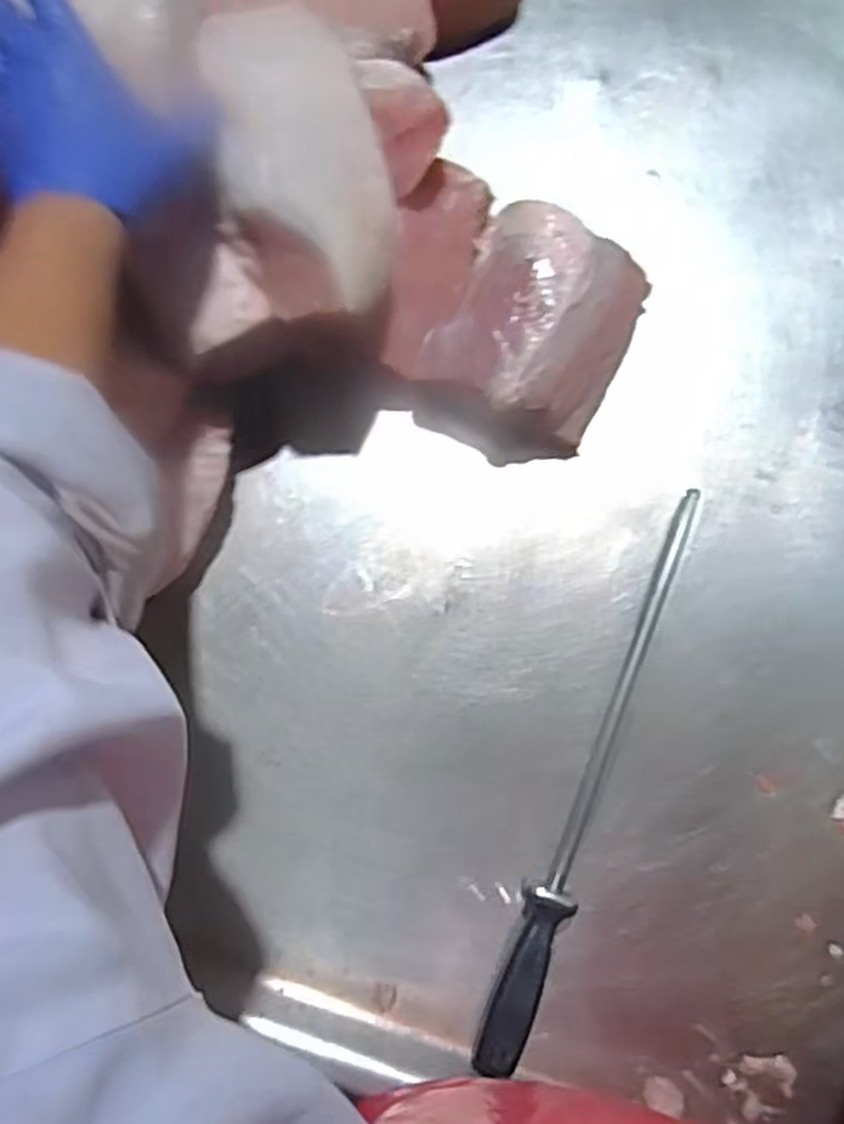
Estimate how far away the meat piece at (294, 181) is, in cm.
52.2
